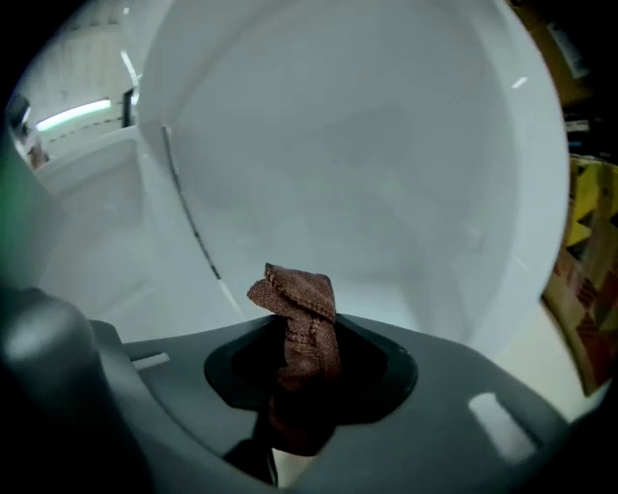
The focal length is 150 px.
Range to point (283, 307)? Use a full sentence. The camera is separated from point (283, 307) by 0.085 m.
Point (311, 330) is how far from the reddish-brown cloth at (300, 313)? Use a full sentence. As the crow flies, the reddish-brown cloth at (300, 313) to point (311, 330) is 0.013 m.
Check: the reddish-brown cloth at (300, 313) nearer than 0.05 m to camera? no
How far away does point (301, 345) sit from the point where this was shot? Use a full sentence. The distance from the camera to point (301, 345) comes out to 0.079 m.
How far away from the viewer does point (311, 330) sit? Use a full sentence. Measured from the camera, point (311, 330) is 0.081 m away.
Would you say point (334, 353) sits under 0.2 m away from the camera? yes
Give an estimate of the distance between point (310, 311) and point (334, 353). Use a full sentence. Taking depth into account, point (310, 311) and point (334, 353) are 0.031 m apart.
